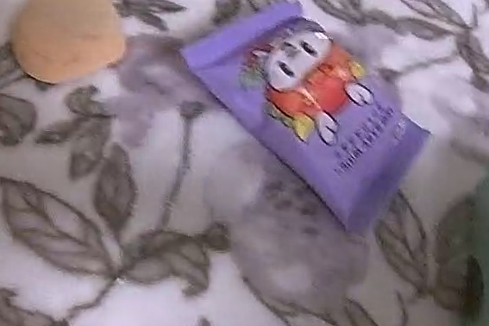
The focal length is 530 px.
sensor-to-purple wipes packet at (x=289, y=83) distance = 8.0 inches
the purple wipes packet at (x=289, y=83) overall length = 3.9 inches
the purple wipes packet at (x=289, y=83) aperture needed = 2.1 inches
